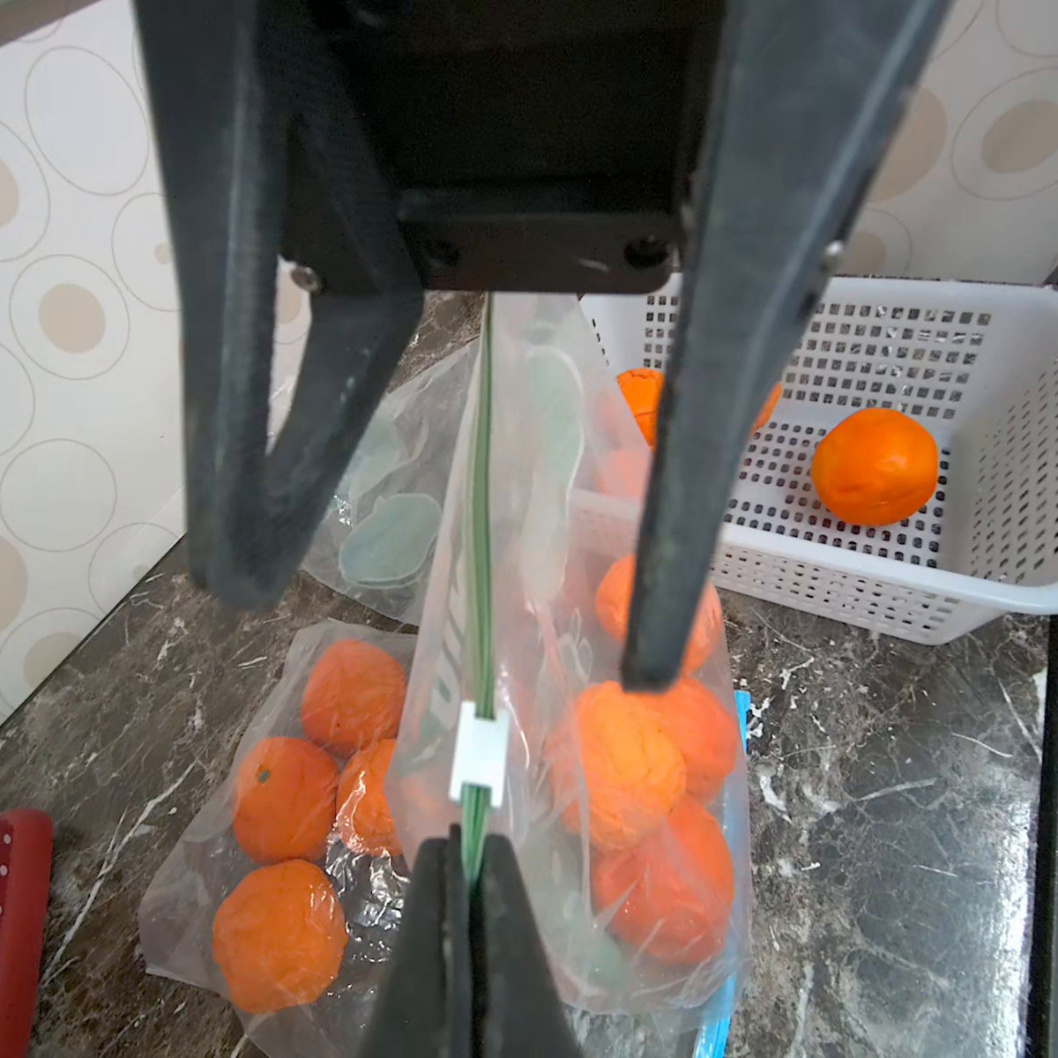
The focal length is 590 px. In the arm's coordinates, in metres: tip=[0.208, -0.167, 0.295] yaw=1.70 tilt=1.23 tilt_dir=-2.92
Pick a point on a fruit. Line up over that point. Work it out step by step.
Fruit: at (286, 777)
Where the gripper would land: (617, 1033)
Error right in the picture ~ -0.176 m
Error up in the picture ~ 0.116 m
Picture right, in the arm's axes = (cos(yaw), sin(yaw)) = (cos(1.70), sin(1.70)) = (-0.129, 0.992)
Picture up, in the arm's axes = (-sin(yaw), cos(yaw)) = (-0.992, -0.129)
Move = error right * picture right + error up * picture up = -0.176 * (-0.129, 0.992) + 0.116 * (-0.992, -0.129) = (-0.092, -0.190) m
Goal = tip + move = (0.208, -0.167) + (-0.092, -0.190) = (0.116, -0.357) m
Distance to move = sqrt((-0.092)**2 + (-0.190)**2) = 0.211 m
Lined up before moving (within 0.02 m)? 0.211 >= 0.02, so no
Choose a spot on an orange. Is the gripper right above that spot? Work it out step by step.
Orange: at (279, 927)
Where the gripper would land: (617, 1033)
Error right in the picture ~ -0.168 m
Error up in the picture ~ 0.042 m
Picture right, in the arm's axes = (cos(yaw), sin(yaw)) = (cos(1.70), sin(1.70)) = (-0.129, 0.992)
Picture up, in the arm's axes = (-sin(yaw), cos(yaw)) = (-0.992, -0.129)
Move = error right * picture right + error up * picture up = -0.168 * (-0.129, 0.992) + 0.042 * (-0.992, -0.129) = (-0.020, -0.172) m
Goal = tip + move = (0.208, -0.167) + (-0.020, -0.172) = (0.188, -0.339) m
Distance to move = sqrt((-0.020)**2 + (-0.172)**2) = 0.173 m
Lined up (within 0.02 m)? 0.173 >= 0.02, so no
